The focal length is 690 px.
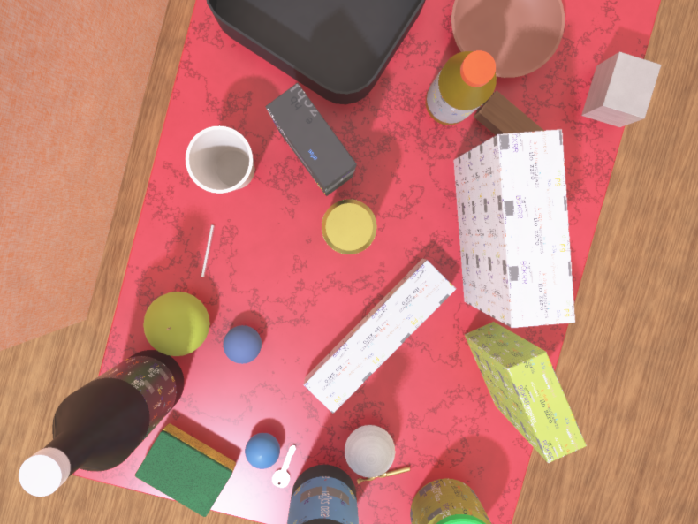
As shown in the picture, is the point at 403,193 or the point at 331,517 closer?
the point at 331,517

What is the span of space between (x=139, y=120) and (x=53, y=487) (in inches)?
50.18

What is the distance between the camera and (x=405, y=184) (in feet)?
2.59

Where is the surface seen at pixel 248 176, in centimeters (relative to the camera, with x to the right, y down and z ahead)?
(-10.0, -8.5, 68.7)

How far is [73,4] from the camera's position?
1147 millimetres

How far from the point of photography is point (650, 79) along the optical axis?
2.383 ft

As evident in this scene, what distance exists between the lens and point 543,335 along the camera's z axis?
2.629ft

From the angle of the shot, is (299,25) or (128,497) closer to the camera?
(299,25)

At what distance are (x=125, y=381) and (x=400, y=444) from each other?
0.33 metres

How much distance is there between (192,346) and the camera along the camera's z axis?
0.74 meters

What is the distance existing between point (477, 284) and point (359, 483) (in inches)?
10.92

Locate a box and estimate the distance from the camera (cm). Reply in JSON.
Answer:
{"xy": [312, 139], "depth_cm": 61.6}

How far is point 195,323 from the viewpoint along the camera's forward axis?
0.73 m

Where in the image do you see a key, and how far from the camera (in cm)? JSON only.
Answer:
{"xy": [283, 473], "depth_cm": 79.8}

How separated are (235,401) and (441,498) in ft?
0.84

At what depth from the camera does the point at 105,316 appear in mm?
1652

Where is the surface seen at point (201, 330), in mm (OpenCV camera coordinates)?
(-159, 74, 743)

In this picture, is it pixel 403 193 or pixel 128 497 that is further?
pixel 128 497

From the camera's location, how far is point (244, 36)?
72.0 cm
